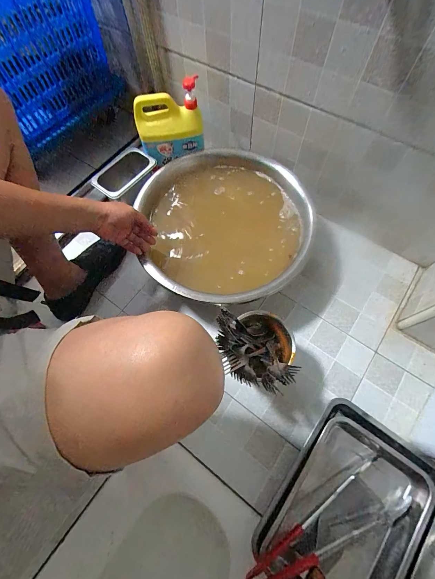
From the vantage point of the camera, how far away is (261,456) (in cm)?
60.5

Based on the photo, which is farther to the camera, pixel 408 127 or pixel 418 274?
pixel 418 274

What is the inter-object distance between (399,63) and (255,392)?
0.698 metres

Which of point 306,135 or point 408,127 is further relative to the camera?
point 306,135

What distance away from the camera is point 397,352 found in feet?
2.170

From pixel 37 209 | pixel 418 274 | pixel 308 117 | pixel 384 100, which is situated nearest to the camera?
pixel 37 209

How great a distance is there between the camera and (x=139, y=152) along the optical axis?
73.8 cm

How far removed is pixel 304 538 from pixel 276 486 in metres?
0.093

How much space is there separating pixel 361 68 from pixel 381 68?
32 mm

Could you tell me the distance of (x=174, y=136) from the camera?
0.696m

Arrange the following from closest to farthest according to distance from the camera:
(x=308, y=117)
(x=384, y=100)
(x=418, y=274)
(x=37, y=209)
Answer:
1. (x=37, y=209)
2. (x=384, y=100)
3. (x=308, y=117)
4. (x=418, y=274)

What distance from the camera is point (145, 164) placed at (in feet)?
2.415

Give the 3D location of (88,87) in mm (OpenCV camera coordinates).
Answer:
(-371, -583, 748)

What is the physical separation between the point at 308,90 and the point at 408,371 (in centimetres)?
72.3

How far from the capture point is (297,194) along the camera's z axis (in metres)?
0.685

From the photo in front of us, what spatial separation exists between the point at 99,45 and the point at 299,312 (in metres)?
0.885

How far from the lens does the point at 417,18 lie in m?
0.363

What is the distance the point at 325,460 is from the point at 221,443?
0.745ft

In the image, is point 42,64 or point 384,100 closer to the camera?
point 384,100

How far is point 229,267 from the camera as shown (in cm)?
72.9

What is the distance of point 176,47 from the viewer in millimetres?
663

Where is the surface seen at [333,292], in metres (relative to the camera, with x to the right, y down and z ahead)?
(0.316, 0.008, 0.722)

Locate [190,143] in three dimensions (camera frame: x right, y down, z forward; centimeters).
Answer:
(-7.5, -40.3, 72.3)
